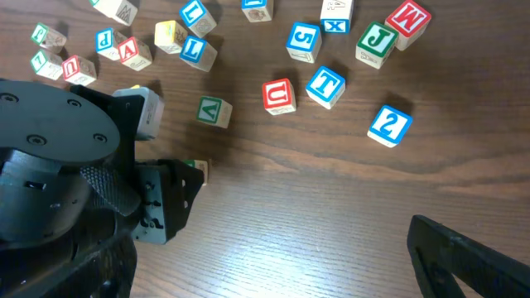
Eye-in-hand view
Q1. Judged from the camera's view, is the sentence 'the yellow block at [164, 28] is not on the gripper's left' false or true?
a. true
b. false
A1. b.

Q2. Suppose the picture is reflected across a vertical line. Would the yellow block at [164, 28] then sit to the right or left of the red-framed cube at [278, 92]?
a. right
b. left
A2. a.

